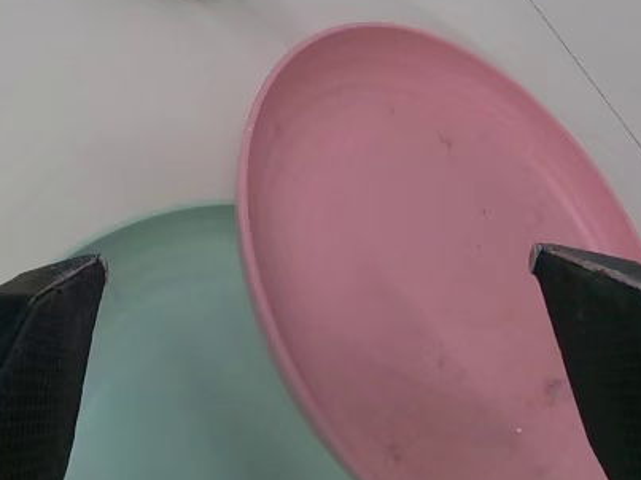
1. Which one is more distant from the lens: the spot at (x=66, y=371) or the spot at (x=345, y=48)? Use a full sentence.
Of the spot at (x=66, y=371) and the spot at (x=345, y=48), the camera is farther from the spot at (x=345, y=48).
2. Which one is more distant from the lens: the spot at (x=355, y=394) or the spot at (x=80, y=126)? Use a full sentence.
Of the spot at (x=355, y=394) and the spot at (x=80, y=126), the camera is farther from the spot at (x=80, y=126).
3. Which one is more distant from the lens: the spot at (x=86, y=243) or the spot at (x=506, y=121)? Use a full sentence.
Of the spot at (x=86, y=243) and the spot at (x=506, y=121), the camera is farther from the spot at (x=506, y=121).
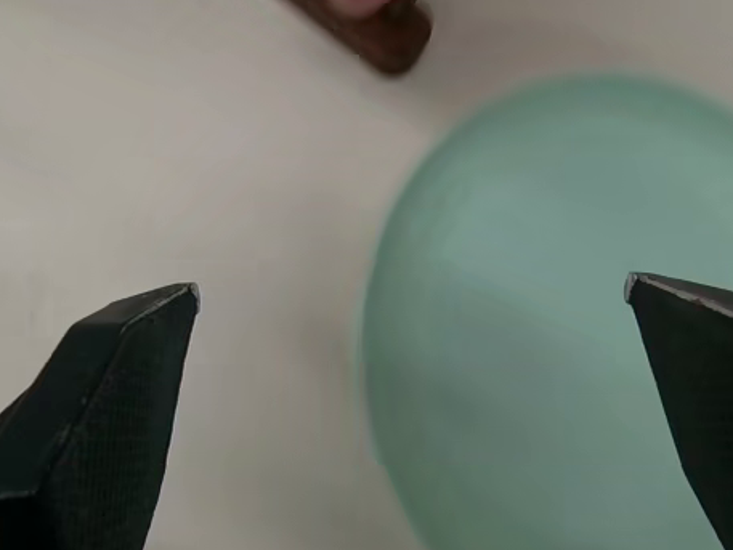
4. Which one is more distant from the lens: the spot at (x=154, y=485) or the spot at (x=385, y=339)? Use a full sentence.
Of the spot at (x=154, y=485) and the spot at (x=385, y=339), the camera is farther from the spot at (x=385, y=339).
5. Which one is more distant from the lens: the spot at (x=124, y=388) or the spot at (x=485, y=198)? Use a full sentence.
Of the spot at (x=124, y=388) and the spot at (x=485, y=198), the camera is farther from the spot at (x=485, y=198).
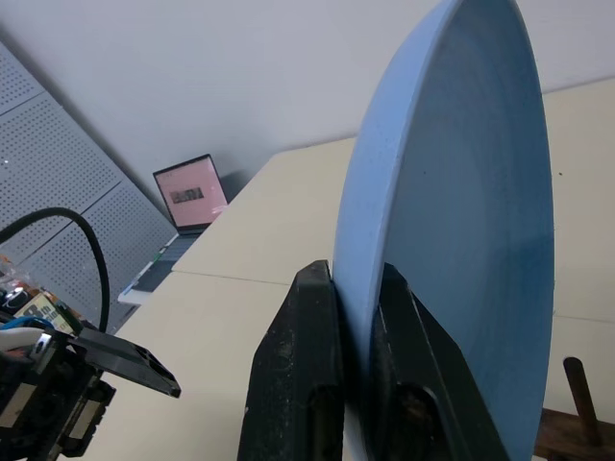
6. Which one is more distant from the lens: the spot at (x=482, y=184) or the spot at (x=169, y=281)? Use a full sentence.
Of the spot at (x=482, y=184) and the spot at (x=169, y=281), the camera is farther from the spot at (x=169, y=281).
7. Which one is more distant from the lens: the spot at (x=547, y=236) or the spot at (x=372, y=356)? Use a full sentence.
Of the spot at (x=547, y=236) and the spot at (x=372, y=356), the camera is farther from the spot at (x=547, y=236).
